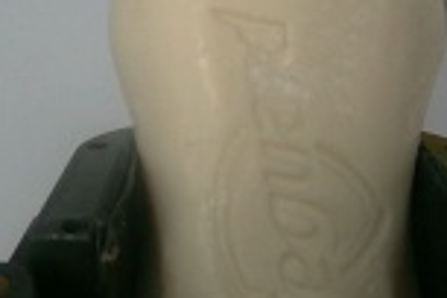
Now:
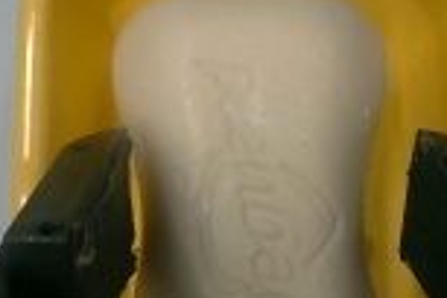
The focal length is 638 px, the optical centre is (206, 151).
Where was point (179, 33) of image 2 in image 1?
moved
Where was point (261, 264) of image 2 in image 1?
moved
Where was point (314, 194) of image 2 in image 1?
moved
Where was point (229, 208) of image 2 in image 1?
moved
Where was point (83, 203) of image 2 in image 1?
on the gripper
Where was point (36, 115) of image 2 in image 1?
out of view
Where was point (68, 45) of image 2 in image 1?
out of view
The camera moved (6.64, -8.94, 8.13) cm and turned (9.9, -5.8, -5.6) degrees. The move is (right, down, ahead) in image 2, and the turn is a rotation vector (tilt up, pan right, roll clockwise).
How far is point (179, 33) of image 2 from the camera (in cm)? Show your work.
Match in image 1: it moved, so can't triangulate
Depth ≈ 9.1 cm
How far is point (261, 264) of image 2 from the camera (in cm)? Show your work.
Match in image 1: it moved, so can't triangulate
Depth ≈ 8.3 cm
